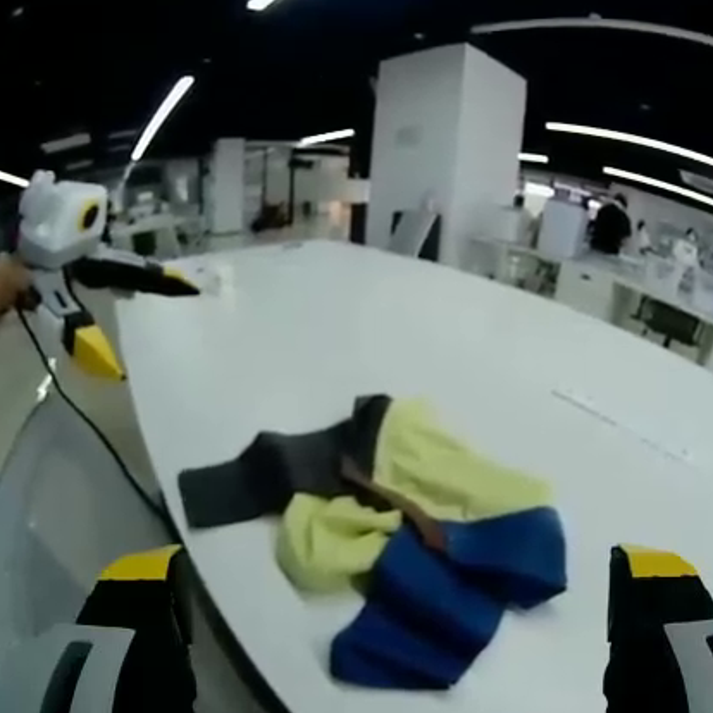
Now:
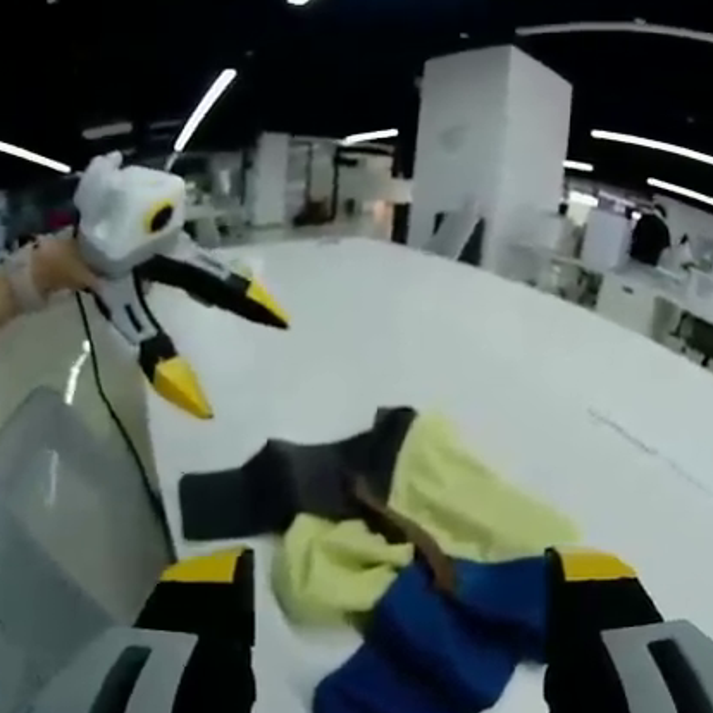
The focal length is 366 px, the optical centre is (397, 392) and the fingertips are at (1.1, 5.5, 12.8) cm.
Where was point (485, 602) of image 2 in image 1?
[472, 557]
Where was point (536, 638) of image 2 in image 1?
[525, 586]
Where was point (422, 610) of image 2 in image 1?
[417, 567]
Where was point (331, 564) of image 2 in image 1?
[330, 534]
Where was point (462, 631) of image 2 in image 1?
[455, 583]
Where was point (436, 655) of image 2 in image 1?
[434, 606]
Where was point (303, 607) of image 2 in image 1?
[310, 573]
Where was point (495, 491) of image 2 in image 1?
[469, 462]
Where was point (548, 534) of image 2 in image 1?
[521, 495]
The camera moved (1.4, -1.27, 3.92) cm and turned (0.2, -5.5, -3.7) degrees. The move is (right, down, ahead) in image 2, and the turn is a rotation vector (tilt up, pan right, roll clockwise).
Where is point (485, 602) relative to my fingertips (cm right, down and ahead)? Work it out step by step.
In image 1: (472, 557)
Lens distortion: too large to triangulate
Depth ≈ 22.2 cm
Right of the camera ≈ 6.2 cm
Down from the camera ≈ 14.8 cm
Offset = (right, down, depth) − fingertips = (6.2, 14.8, 22.2) − (1.1, 5.5, 12.8) = (5.1, 9.3, 9.4) cm
Between the fingers? no
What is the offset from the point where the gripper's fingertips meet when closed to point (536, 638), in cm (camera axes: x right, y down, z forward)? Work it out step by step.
In image 1: (525, 586)
Lens distortion: too large to triangulate
Depth ≈ 20.0 cm
Right of the camera ≈ 9.7 cm
Down from the camera ≈ 17.2 cm
Offset = (right, down, depth) − fingertips = (9.7, 17.2, 20.0) − (1.1, 5.5, 12.8) = (8.6, 11.7, 7.2) cm
Between the fingers? no
